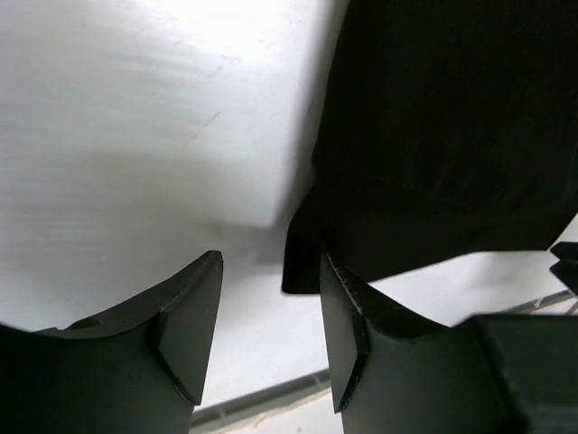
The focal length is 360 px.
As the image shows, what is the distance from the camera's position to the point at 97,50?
94mm

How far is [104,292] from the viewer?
13.9 centimetres

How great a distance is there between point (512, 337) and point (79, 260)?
5.24 inches

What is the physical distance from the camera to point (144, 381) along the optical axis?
7.0 cm

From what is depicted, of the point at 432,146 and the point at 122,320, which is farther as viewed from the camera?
the point at 432,146

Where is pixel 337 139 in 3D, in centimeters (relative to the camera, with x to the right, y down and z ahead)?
(2.3, -3.4, 14.9)

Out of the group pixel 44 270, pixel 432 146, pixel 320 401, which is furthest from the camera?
pixel 320 401

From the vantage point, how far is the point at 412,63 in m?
0.141

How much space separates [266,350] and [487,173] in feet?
0.570

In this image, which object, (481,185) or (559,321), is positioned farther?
(481,185)

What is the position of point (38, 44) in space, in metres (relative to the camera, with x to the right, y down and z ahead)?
(-0.061, -0.044, 0.088)

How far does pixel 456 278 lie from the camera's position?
12.04 inches

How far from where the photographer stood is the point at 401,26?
5.08 inches

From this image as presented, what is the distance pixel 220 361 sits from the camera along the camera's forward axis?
20.8 cm

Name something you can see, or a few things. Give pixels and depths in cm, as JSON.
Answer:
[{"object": "plain black cloth", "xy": [442, 135], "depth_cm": 17.5}]

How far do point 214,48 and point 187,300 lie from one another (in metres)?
0.076

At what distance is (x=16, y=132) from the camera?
9.5cm

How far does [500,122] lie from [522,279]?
0.296 meters
